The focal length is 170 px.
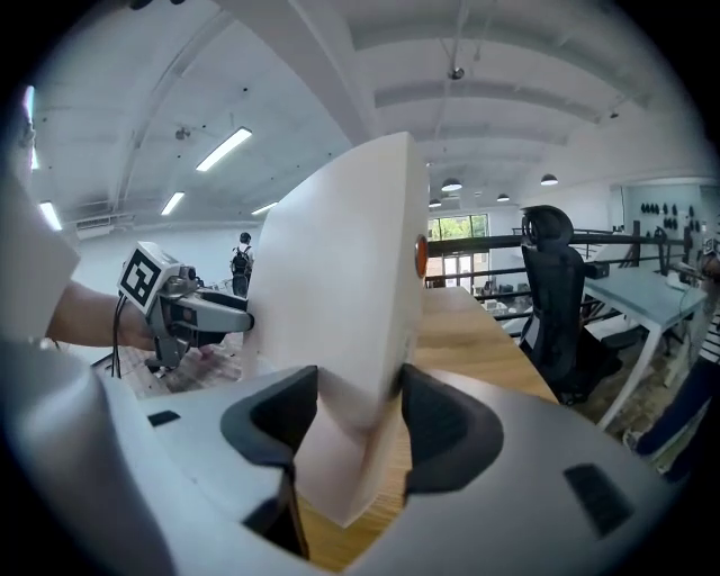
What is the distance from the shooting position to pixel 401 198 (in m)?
0.09

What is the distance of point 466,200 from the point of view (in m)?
5.47

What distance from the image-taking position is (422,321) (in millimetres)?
623

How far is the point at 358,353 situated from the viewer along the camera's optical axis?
0.09 metres

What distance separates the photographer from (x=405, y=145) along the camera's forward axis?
0.310 ft

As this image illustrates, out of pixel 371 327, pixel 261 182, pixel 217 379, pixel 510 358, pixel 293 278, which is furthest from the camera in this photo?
pixel 261 182

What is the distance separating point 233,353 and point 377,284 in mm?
2647

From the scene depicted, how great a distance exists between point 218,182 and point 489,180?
878.5 centimetres

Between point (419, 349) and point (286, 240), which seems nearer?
point (286, 240)

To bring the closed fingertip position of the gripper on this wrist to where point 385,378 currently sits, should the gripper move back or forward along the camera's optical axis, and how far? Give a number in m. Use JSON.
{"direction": "back", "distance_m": 0.026}

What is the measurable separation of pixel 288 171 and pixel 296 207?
5627mm

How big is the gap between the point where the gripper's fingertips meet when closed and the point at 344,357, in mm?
15

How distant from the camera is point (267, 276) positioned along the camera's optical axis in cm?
15.2

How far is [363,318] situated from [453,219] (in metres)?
7.76

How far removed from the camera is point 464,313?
613 millimetres

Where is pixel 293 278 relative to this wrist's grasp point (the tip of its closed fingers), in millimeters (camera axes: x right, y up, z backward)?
(-45, 58, -22)

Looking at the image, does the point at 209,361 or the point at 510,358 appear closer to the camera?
the point at 510,358

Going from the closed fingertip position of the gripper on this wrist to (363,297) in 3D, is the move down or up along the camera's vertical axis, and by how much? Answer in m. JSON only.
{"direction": "up", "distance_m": 0.046}

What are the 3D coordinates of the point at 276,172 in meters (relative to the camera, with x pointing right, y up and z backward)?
(-2.399, 3.245, -4.097)

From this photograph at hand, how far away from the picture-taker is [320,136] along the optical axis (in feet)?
10.00

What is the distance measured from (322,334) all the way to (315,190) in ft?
0.37

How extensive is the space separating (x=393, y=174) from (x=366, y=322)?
92 mm

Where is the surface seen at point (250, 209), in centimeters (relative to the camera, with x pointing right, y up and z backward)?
(-397.8, 274.2, -528.8)

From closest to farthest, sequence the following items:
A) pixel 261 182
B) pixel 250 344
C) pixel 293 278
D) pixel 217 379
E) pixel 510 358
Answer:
1. pixel 293 278
2. pixel 250 344
3. pixel 510 358
4. pixel 217 379
5. pixel 261 182

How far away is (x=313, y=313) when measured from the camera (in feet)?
0.37

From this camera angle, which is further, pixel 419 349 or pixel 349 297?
pixel 419 349

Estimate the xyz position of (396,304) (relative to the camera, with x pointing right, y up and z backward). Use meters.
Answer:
(0.019, -0.010, -0.086)
